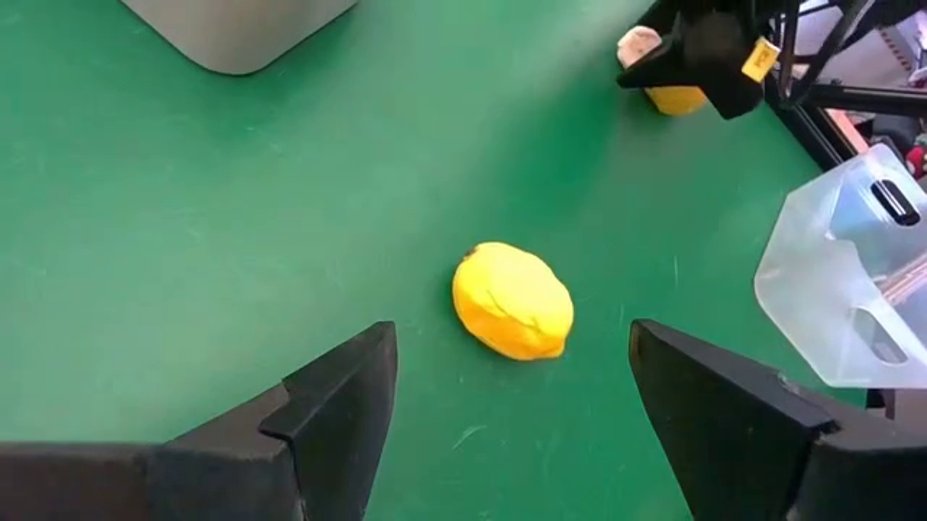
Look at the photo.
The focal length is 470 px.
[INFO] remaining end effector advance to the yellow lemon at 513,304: 11 cm
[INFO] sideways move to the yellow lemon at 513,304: 1 cm to the right
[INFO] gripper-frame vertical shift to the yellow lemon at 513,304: 4 cm down
